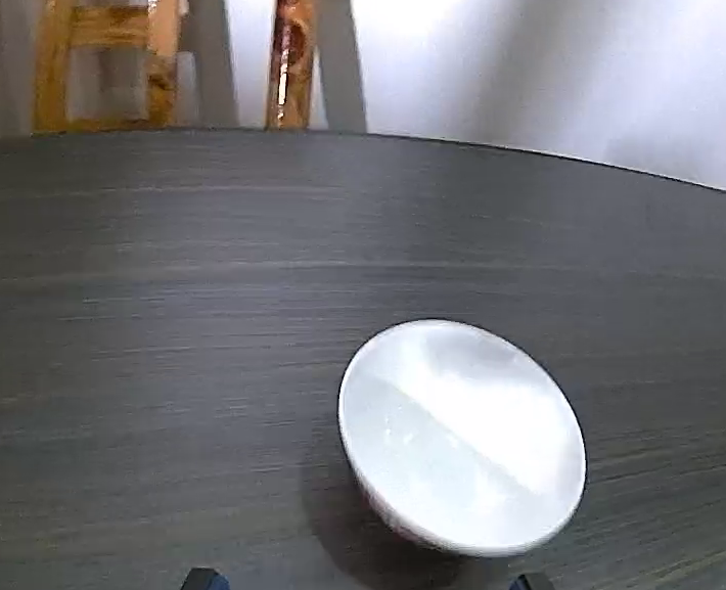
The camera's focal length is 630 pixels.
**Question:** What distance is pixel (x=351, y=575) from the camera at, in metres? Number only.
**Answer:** 0.246

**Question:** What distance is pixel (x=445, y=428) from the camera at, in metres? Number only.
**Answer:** 0.294

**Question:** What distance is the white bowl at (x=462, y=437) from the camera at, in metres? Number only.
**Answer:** 0.294

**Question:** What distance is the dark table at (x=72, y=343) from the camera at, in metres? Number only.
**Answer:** 0.292

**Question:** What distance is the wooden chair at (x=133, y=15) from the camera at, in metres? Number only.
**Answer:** 0.482

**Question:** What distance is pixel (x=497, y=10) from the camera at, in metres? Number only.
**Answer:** 0.606

